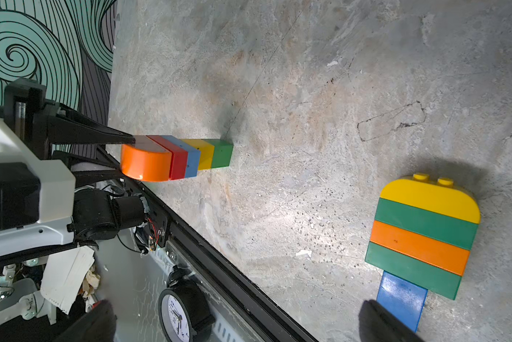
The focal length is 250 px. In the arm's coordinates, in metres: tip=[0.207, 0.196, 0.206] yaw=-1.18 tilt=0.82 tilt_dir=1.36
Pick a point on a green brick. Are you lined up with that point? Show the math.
Green brick: pixel (424, 274)
Spot straight below the gripper: (370, 225)
Error right in the picture ≈ 0.047 m
Error up in the picture ≈ -0.026 m
Picture right, in the arm's axes = (cos(yaw), sin(yaw)) = (cos(-1.18), sin(-1.18)) = (0.381, -0.925)
Picture up, in the arm's axes = (-sin(yaw), cos(yaw)) = (0.925, 0.381)
Move = error right × picture right + error up × picture up = 0.047 × (0.381, -0.925) + (-0.026) × (0.925, 0.381) = (-0.006, -0.053) m
New position = tip + move = (0.207, 0.196) + (-0.006, -0.053) = (0.201, 0.143) m
Distance to move = √((-0.006)² + (-0.053)²) = 0.053 m
Lined up (within 0.02 m)? 0.053 ≥ 0.02, so no
